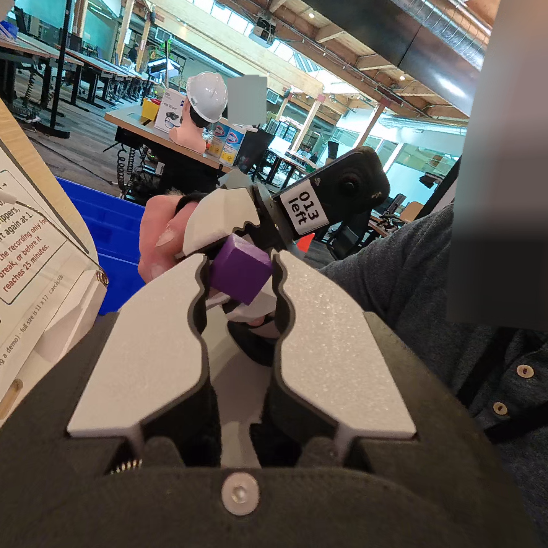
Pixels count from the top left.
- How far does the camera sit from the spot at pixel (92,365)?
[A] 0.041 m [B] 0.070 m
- [B]
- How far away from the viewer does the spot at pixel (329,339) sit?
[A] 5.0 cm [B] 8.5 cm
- [B]
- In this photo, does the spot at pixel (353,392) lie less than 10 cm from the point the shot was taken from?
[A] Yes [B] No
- [A]
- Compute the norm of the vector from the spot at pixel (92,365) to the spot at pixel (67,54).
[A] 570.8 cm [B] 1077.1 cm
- [A]
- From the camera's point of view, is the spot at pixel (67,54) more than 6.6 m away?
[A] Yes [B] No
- [B]
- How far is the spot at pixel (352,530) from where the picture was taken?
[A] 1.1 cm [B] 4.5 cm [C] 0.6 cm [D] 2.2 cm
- [B]
